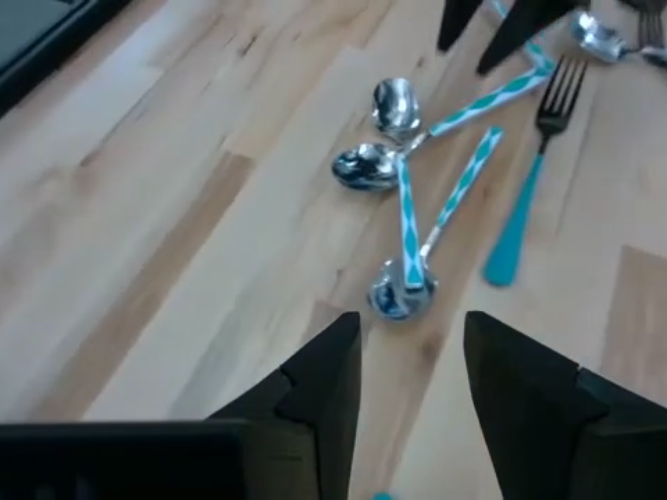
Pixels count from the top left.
* **camera range to the spoons @ (402,297):** 26.4 cm
* **closest to lens, the spot at pixel (585,36) or the spot at pixel (564,267):** The spot at pixel (564,267)
* **viewer distance to the spot at pixel (17,27):** 44.3 cm
* **the spoons @ (402,297) ↔ the spot at pixel (17,27) distance:** 44.5 cm
* **the spot at pixel (409,399) distance from the spot at pixel (564,267):** 13.3 cm
